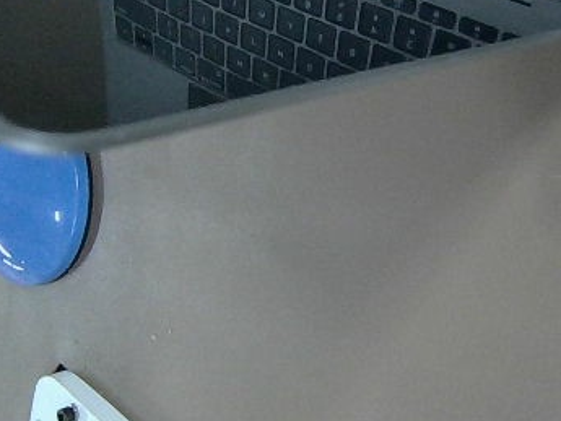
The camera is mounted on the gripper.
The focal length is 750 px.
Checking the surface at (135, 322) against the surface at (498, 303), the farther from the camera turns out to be the surface at (135, 322).
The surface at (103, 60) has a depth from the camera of 12.6 cm.
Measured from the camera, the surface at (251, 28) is 15.8 cm away.
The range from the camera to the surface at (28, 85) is 11.2 cm.
